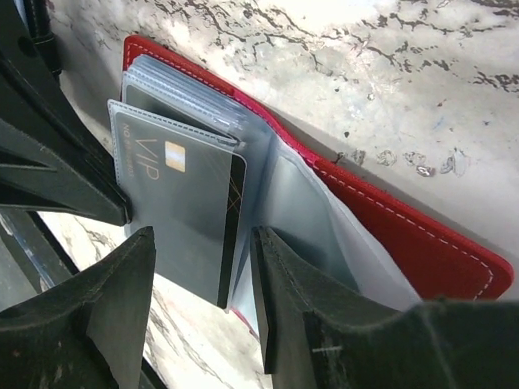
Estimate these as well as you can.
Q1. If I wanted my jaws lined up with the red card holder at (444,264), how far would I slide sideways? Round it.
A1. right: 7 centimeters

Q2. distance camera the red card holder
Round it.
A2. 11 centimeters

